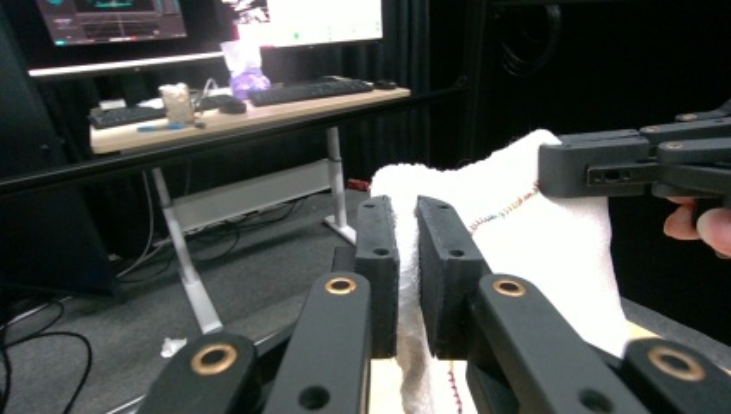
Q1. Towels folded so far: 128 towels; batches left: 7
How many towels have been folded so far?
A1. 128 towels

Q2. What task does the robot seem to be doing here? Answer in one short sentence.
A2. Grippers seem to be holding up a white towel, perhaps to fold it.

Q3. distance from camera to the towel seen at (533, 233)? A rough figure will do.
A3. Estimated at 18 centimeters.

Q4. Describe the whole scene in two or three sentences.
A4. Black grippers hold a white cloth with a stitched line of colour on it, and a person's fingers show at the right edge. Behind them is a light wooden desk with keyboards and other small items on it, with bright screens above. The floor is grey carpet with loose cables, and the background is dark.

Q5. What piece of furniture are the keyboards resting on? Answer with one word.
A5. Desk

